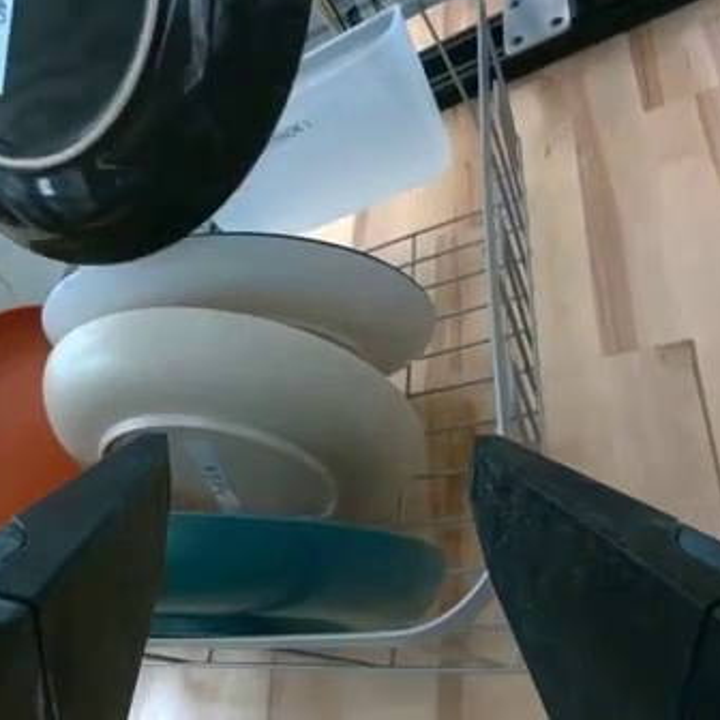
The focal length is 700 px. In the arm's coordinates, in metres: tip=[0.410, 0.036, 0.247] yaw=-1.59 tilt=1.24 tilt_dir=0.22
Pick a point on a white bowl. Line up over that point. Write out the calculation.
White bowl: pixel (163, 367)
Spot straight below the gripper: below the picture
Offset right in the picture ≈ -0.108 m
Offset up in the picture ≈ 0.135 m
Picture right, in the arm's axes = (cos(yaw), sin(yaw)) = (cos(-1.59), sin(-1.59)) = (-0.019, -1.000)
Picture up, in the arm's axes = (-sin(yaw), cos(yaw)) = (1.000, -0.019)
Move = offset right × picture right + offset up × picture up = -0.108 × (-0.019, -1.000) + 0.135 × (1.000, -0.019) = (0.137, 0.105) m
Goal = tip + move = (0.410, 0.036) + (0.137, 0.105) = (0.547, 0.141) m
Length of the move = √(0.137² + 0.105²) = 0.173 m
Lined up before the move (within 0.02 m)? 0.173 ≥ 0.02, so no
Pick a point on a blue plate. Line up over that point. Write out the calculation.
Blue plate: pixel (268, 577)
Spot straight below the gripper: below the picture
Offset right in the picture ≈ -0.077 m
Offset up in the picture ≈ 0.046 m
Picture right, in the arm's axes = (cos(yaw), sin(yaw)) = (cos(-1.59), sin(-1.59)) = (-0.019, -1.000)
Picture up, in the arm's axes = (-sin(yaw), cos(yaw)) = (1.000, -0.019)
Move = offset right × picture right + offset up × picture up = -0.077 × (-0.019, -1.000) + 0.046 × (1.000, -0.019) = (0.047, 0.076) m
Goal = tip + move = (0.410, 0.036) + (0.047, 0.076) = (0.457, 0.112) m
Length of the move = √(0.047² + 0.076²) = 0.089 m
Lined up before the move (within 0.02 m)? 0.089 ≥ 0.02, so no
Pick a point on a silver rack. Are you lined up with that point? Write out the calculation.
Silver rack: pixel (463, 256)
Spot straight below the gripper: below the picture
Offset right in the picture ≈ -0.006 m
Offset up in the picture ≈ 0.316 m
Picture right, in the arm's axes = (cos(yaw), sin(yaw)) = (cos(-1.59), sin(-1.59)) = (-0.019, -1.000)
Picture up, in the arm's axes = (-sin(yaw), cos(yaw)) = (1.000, -0.019)
Move = offset right × picture right + offset up × picture up = -0.006 × (-0.019, -1.000) + 0.316 × (1.000, -0.019) = (0.316, 0.000) m
Goal = tip + move = (0.410, 0.036) + (0.316, 0.000) = (0.726, 0.036) m
Length of the move = √(0.316² + 0.000²) = 0.316 m
Lined up (within 0.02 m)? 0.316 ≥ 0.02, so no
